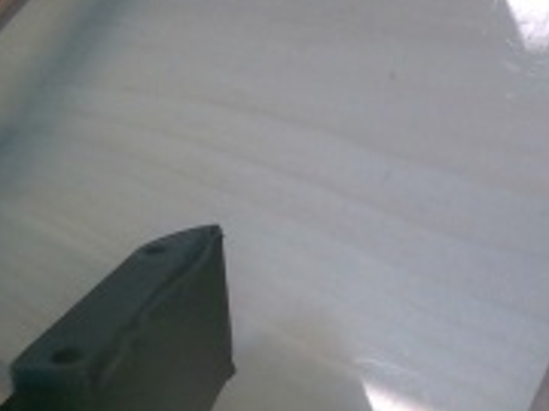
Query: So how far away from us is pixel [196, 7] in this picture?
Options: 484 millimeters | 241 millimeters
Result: 241 millimeters
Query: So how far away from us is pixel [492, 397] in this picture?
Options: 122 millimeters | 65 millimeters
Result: 122 millimeters
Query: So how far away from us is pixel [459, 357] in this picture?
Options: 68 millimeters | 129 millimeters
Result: 129 millimeters
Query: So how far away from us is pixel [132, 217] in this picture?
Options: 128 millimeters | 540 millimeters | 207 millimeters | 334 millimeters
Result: 207 millimeters
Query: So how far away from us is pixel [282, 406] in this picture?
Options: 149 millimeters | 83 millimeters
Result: 149 millimeters
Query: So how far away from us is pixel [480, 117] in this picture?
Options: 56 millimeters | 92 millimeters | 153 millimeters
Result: 153 millimeters
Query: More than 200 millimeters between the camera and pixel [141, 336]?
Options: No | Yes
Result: No
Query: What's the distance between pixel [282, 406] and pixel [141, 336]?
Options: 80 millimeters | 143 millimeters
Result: 80 millimeters
